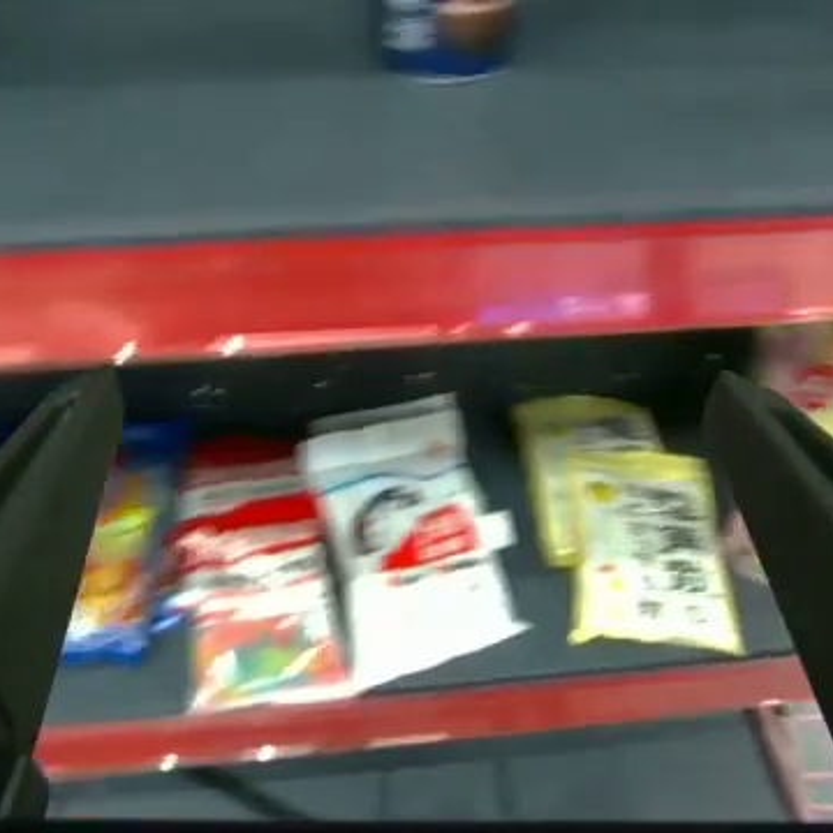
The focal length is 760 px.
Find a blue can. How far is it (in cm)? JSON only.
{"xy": [447, 38], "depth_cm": 35.6}
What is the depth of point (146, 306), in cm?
27.5
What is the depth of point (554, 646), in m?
0.610
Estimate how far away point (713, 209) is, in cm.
28.4
